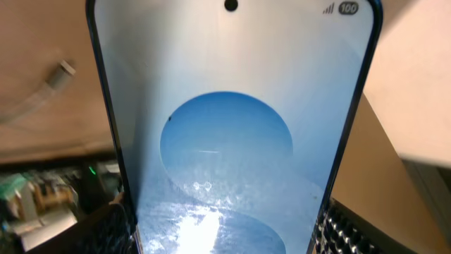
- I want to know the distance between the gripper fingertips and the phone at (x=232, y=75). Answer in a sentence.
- Measured from the fingertips, the phone at (x=232, y=75) is 5.6 centimeters away.
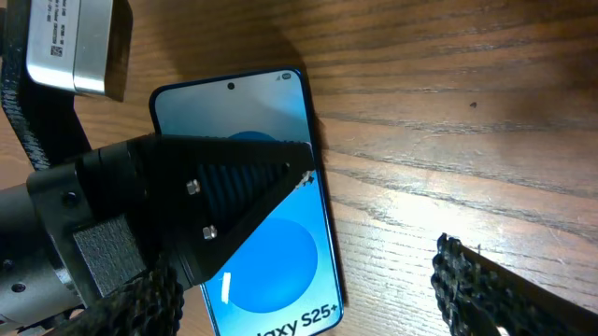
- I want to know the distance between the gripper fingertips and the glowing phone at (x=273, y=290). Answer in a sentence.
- Measured from the fingertips, the glowing phone at (x=273, y=290) is 8.8 centimeters away.
